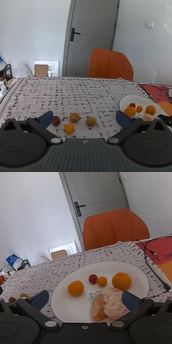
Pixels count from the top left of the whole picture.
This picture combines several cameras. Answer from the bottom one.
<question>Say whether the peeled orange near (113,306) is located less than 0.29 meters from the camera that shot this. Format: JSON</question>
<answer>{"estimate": true}</answer>
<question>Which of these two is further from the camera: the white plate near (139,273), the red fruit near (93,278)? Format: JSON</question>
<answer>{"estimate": "red fruit"}</answer>
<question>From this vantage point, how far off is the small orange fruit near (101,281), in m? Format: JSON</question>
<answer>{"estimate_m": 0.265}</answer>
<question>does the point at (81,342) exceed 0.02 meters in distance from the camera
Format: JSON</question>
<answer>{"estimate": true}</answer>
